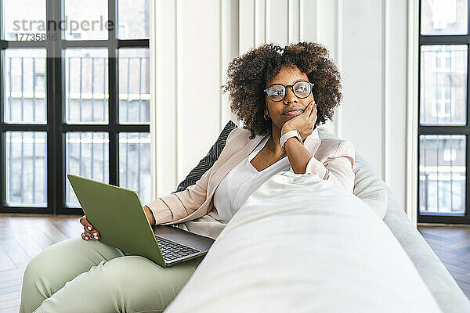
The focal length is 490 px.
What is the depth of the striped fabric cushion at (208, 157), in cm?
208.4
